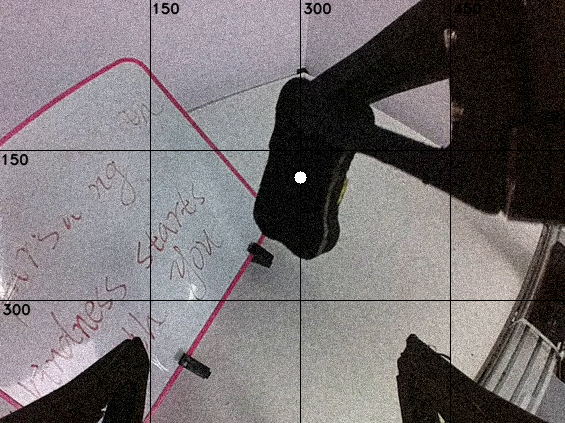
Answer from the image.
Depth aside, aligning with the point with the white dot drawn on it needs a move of 1 cm right and 5 cm up.
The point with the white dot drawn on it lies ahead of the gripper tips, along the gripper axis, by 5 cm.
